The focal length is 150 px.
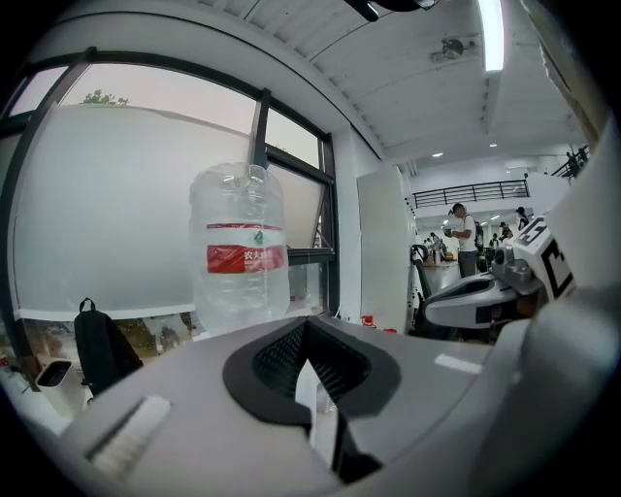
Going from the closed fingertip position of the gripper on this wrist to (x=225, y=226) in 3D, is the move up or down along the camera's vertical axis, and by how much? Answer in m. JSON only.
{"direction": "up", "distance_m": 0.093}

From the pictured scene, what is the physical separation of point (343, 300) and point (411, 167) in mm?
7205

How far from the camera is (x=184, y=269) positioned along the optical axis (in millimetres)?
671

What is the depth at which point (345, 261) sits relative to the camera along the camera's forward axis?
1445 millimetres

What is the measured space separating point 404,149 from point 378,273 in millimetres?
2263

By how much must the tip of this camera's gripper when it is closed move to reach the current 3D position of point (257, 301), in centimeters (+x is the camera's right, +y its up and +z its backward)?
(-11.5, -6.2, -17.7)

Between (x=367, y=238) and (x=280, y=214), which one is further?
(x=367, y=238)

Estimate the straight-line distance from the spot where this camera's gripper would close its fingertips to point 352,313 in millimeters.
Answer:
1460

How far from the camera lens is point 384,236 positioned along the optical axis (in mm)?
1192

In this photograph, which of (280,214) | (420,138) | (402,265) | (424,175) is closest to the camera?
(280,214)

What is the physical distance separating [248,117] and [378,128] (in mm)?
1870

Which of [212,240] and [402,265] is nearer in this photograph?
[212,240]

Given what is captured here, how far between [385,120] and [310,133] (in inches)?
45.45

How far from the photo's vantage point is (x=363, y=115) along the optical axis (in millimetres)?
1506

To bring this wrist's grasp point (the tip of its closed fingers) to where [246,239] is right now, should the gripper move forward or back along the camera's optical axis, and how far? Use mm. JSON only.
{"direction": "forward", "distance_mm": 175}

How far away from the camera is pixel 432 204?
5.357 metres

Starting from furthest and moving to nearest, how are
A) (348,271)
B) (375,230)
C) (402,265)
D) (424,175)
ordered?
(424,175), (348,271), (375,230), (402,265)

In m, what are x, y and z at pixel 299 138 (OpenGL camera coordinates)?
(-0.103, 1.167, -1.370)

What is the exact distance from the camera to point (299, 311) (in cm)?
135.5

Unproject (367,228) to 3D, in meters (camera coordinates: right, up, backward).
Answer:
(0.544, 0.165, -1.307)

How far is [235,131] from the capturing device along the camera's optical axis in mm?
855

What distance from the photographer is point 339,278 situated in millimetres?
1497

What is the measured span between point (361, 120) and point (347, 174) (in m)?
0.948

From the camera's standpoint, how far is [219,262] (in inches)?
10.45

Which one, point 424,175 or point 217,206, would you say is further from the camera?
point 424,175

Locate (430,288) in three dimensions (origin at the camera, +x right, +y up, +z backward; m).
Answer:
(1.026, -0.361, -1.005)

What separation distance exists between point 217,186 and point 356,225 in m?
1.284
